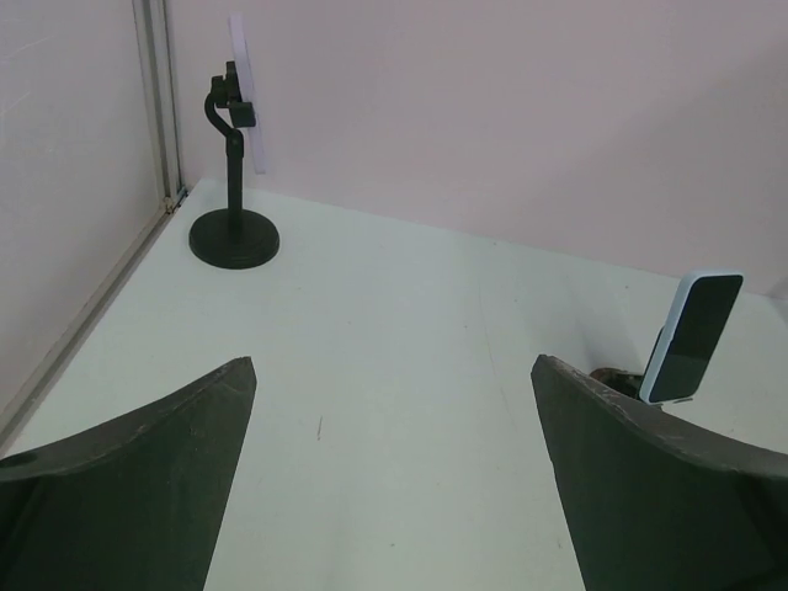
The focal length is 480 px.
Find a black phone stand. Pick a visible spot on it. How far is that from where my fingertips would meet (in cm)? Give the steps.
Where the fingertips would meet: at (392, 356), depth ~ 14.9 cm
Black phone stand: at (234, 237), depth ~ 61.6 cm
Ahead = object depth - fingertip depth = 61.6 - 14.9 = 46.7 cm
Right of the fingertips ~ -20.8 cm
Down from the fingertips ~ -9.8 cm
Straight-line distance = sqrt(ahead**2 + right**2 + down**2) = sqrt(46.7**2 + (-20.8)**2 + (-9.8)**2) = 52.1 cm
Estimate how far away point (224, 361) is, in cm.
49.3
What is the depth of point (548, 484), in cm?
47.0
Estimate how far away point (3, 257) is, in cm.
41.1
